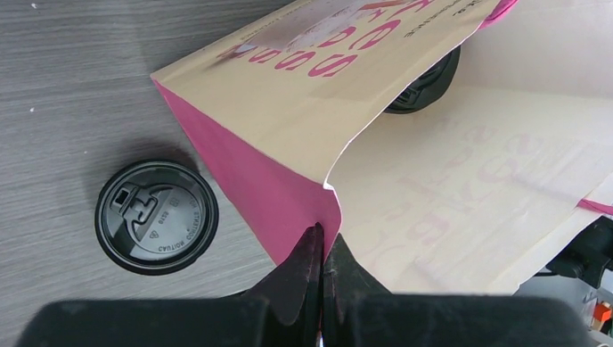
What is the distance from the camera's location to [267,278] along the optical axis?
0.09 meters

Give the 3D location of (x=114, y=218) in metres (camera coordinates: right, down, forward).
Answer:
(-0.149, 0.036, 0.306)

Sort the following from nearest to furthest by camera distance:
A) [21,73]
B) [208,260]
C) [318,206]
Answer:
[318,206] → [21,73] → [208,260]

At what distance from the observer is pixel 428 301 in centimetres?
3.2

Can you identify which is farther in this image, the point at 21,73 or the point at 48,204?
the point at 48,204

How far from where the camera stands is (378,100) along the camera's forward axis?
12.9 centimetres

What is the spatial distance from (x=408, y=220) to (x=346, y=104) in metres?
0.14

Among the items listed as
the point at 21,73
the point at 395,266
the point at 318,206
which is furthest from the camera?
the point at 21,73

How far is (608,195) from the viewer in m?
0.25

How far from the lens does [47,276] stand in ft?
1.10

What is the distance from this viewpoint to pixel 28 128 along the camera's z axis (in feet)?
0.99

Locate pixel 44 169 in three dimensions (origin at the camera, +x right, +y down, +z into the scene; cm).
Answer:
(-20.6, -0.3, 31.3)

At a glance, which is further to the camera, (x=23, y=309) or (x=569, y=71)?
(x=23, y=309)

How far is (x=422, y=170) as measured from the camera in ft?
0.99

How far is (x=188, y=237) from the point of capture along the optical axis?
1.093 feet

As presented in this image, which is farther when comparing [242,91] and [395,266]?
[395,266]

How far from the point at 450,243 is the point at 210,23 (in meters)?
0.26

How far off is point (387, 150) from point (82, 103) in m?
0.25

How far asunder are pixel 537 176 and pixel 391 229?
0.395 feet

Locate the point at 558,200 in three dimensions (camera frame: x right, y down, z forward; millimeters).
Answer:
(173, 18, 253)

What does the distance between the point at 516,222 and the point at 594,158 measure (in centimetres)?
8.5

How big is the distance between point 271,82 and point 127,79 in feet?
0.60

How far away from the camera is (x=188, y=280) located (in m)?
0.39
